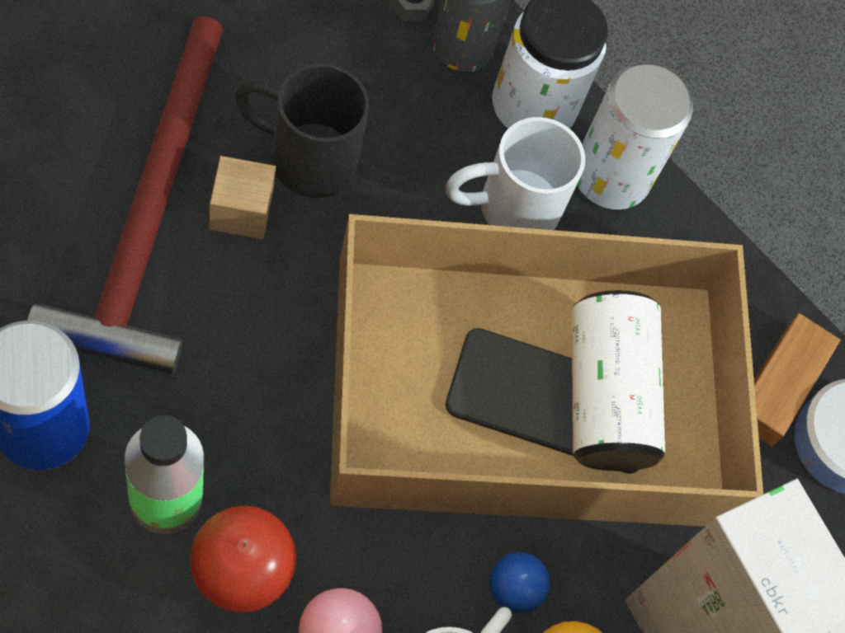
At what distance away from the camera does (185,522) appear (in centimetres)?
106.2

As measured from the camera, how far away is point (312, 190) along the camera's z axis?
3.899 ft

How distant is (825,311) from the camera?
2.00 m

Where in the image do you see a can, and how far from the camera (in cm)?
[617,382], 108.4 cm

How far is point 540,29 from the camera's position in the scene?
1153 mm

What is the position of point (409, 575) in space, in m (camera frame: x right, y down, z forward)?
(-0.009, 0.186, 1.084)

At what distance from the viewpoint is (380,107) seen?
1.24 metres

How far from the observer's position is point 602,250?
1152 millimetres

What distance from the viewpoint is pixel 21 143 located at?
3.877ft

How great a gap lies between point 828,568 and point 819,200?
4.089ft

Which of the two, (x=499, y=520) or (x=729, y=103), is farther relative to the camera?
(x=729, y=103)

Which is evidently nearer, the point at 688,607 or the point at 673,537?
the point at 688,607

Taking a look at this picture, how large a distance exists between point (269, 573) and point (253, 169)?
31.9cm

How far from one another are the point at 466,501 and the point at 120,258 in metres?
0.31

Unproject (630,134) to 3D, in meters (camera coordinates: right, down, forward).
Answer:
(0.156, -0.136, 1.130)

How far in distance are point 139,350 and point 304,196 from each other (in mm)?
191

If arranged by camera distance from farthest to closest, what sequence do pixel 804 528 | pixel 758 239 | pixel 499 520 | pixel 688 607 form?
pixel 758 239 → pixel 499 520 → pixel 688 607 → pixel 804 528

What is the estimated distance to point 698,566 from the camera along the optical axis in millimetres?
959
